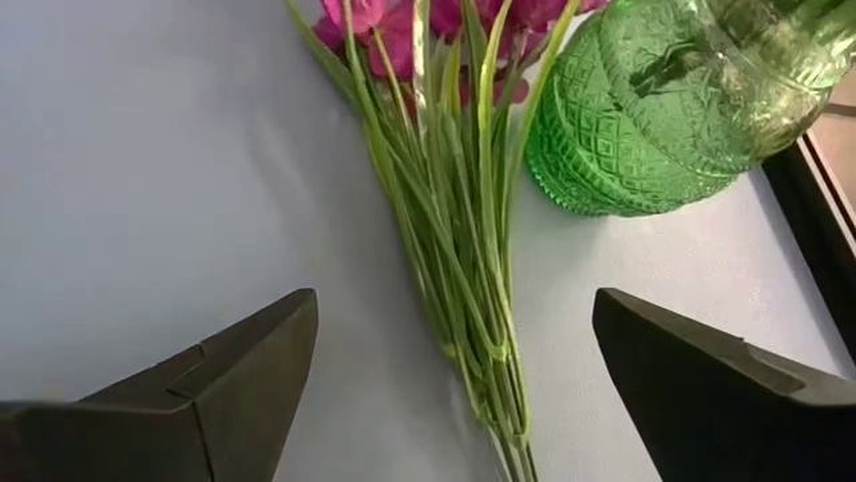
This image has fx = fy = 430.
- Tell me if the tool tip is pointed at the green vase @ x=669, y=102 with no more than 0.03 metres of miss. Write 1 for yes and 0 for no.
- 0
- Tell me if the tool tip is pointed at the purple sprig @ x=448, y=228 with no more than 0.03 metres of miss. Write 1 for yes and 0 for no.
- 1
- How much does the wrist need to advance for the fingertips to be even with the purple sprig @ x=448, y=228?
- 0.028 metres
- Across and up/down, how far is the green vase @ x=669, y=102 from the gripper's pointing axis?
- right by 0.058 metres / up by 0.048 metres
